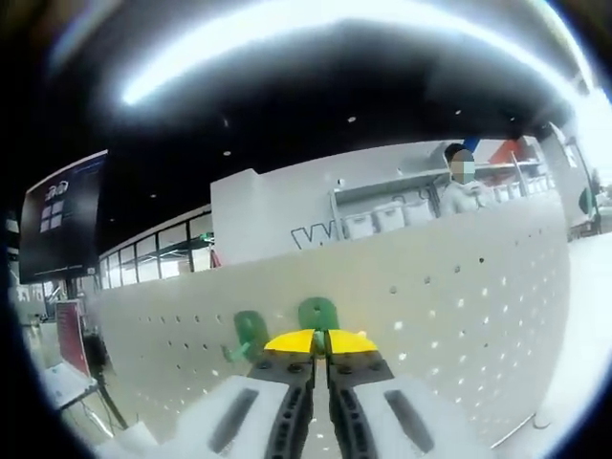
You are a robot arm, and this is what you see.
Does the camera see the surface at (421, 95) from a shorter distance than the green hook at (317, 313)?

No.

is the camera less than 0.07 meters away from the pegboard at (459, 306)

No.

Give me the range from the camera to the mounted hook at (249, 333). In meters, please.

It's roughly 0.125 meters from the lens.

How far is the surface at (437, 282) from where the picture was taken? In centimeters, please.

About 11.8 centimeters from the camera.

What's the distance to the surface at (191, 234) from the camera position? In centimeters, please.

The camera is 349.1 centimeters from the surface at (191, 234).

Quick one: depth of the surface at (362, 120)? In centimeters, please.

Estimated at 217.7 centimeters.

